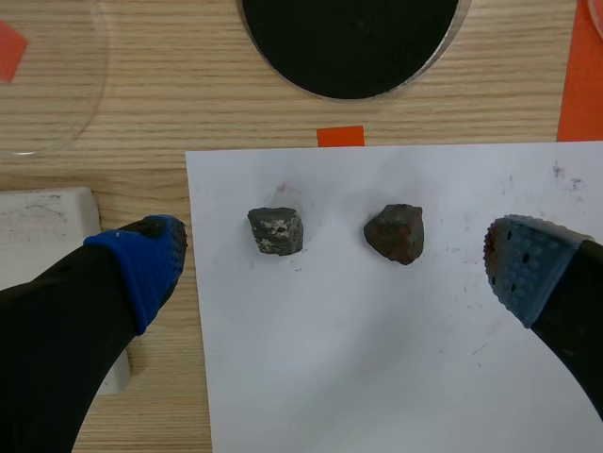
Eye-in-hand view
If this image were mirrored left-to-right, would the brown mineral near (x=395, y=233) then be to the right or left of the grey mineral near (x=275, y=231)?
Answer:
left
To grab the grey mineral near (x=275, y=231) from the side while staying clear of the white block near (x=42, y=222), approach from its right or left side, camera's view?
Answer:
right
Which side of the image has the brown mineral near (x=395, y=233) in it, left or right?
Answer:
right
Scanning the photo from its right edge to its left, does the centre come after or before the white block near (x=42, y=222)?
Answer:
before
